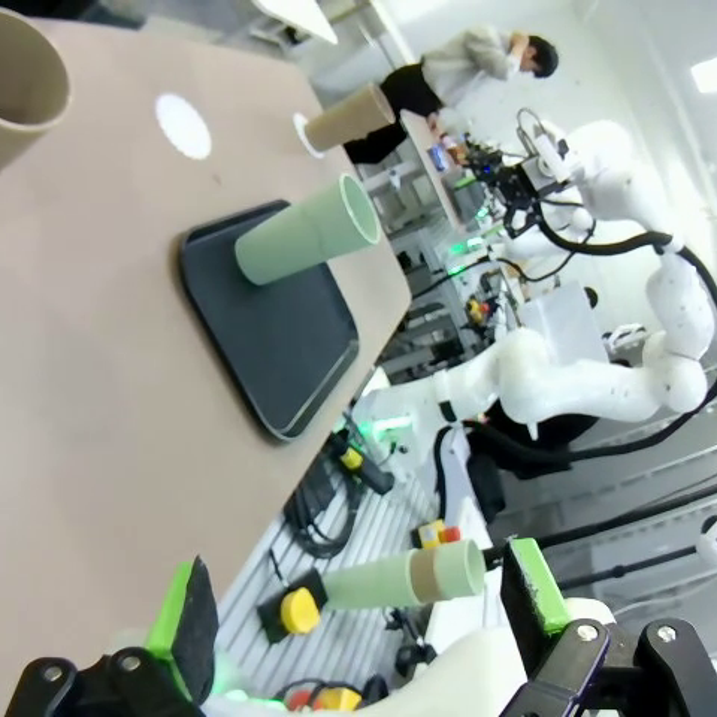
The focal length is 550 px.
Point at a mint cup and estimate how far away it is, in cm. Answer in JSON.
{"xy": [333, 223], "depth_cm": 56.8}
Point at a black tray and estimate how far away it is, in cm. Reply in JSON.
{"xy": [284, 335], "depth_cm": 68.2}
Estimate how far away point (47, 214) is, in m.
0.41
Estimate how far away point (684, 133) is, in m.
3.55
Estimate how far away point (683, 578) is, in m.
2.70
